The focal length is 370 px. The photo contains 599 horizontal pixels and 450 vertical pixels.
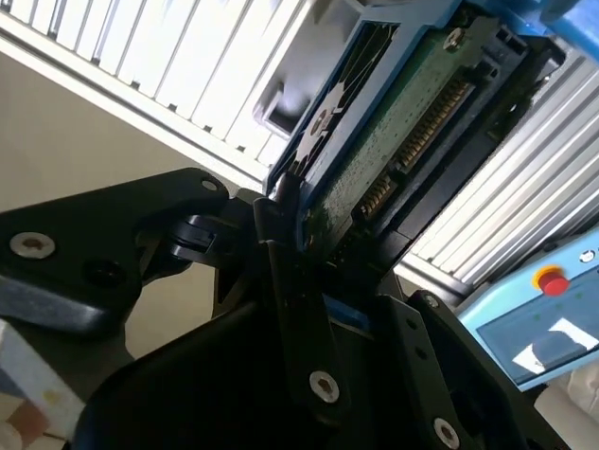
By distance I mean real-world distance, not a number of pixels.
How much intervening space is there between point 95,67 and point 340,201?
1.181 feet

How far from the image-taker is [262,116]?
38.4 cm

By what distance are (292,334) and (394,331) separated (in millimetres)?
30

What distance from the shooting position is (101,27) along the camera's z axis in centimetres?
34.5

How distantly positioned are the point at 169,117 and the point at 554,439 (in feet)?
1.295

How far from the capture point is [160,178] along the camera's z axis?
0.320ft

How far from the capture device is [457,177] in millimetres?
91

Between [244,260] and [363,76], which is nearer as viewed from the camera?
[244,260]

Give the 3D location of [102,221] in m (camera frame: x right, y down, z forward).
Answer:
(-0.040, -0.001, 0.076)

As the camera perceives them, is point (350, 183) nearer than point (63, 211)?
No

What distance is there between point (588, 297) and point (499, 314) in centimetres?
11.9

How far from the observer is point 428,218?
0.315ft

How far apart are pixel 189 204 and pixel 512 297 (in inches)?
18.95

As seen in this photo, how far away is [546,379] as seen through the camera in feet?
1.812

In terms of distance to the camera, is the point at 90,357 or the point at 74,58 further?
the point at 74,58

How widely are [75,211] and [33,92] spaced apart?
397mm

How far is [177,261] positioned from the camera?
0.324 feet

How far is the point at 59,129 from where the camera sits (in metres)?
0.394

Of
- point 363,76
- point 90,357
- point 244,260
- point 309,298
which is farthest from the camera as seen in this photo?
point 363,76

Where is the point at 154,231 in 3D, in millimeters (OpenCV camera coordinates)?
(-34, 2, 88)

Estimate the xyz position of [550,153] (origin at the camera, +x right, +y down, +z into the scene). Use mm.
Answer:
(280, -80, 413)

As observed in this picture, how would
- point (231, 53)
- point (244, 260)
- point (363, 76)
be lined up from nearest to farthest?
point (244, 260) → point (363, 76) → point (231, 53)

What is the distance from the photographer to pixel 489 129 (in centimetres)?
8.6
